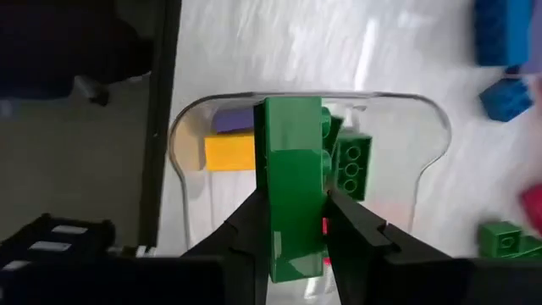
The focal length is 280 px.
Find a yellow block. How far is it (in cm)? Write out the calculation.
Pixel: (229, 147)
Opposite edges: (229, 135), (230, 170)
Span in the image = sqrt((230 - 229)**2 + (170 - 135)**2) = 35 px
Real span ~ 3.0 cm
Distance = focal length * real span / span in the image = 280 * 3.0 / 35 = 24.0 cm
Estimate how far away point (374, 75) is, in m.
0.261
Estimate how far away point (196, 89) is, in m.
0.247
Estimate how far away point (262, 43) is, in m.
0.243
